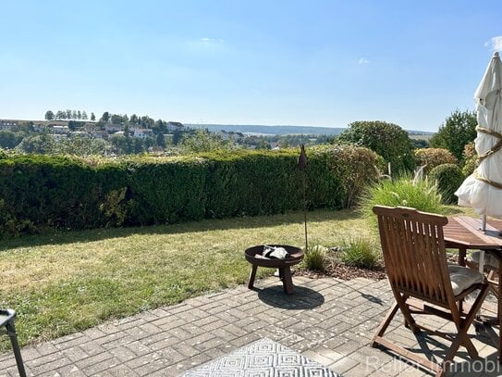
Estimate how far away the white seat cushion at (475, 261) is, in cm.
350.0
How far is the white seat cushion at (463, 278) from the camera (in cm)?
293.0
